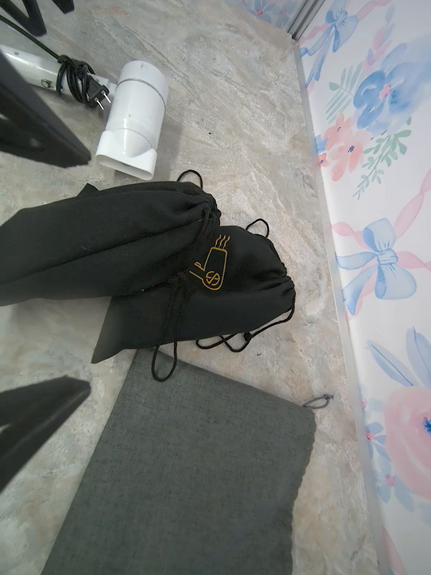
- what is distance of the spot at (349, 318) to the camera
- It's roughly 42.3 centimeters from the lens.
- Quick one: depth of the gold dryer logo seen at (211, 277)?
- 29.3 centimeters from the camera.
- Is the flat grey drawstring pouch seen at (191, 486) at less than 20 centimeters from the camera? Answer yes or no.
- no
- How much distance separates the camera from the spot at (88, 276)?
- The spot at (88, 276) sits about 24.6 centimeters away.
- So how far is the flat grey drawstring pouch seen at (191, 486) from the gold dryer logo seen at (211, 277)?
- About 23.9 centimeters, straight-line.
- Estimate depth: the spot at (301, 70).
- Estimated at 59.2 centimeters.
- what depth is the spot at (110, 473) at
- 26.5 centimeters from the camera.
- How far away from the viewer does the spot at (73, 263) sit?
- It's roughly 23.9 centimeters from the lens.
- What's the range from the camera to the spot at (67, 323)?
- Maybe 29.4 centimeters.
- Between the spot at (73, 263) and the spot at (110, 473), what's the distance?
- It comes to 22.3 centimeters.
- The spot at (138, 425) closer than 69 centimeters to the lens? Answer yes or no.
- yes
